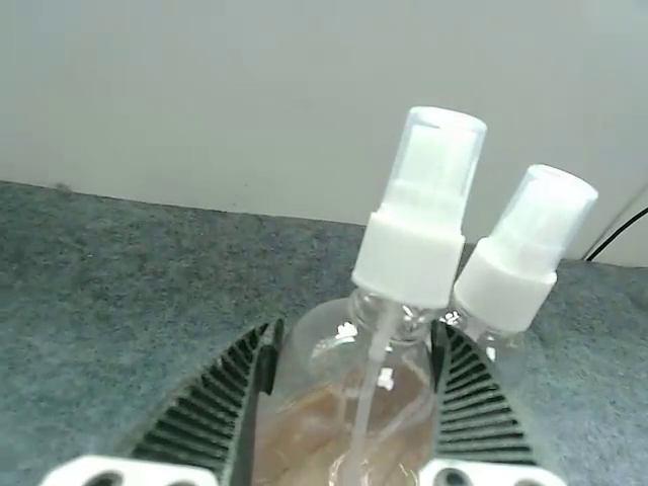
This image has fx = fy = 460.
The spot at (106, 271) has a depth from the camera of 9.7 in.
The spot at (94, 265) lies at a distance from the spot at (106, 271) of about 0.3 in.
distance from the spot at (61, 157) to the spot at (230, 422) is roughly 10.2 in
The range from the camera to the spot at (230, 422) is 3.4 in.
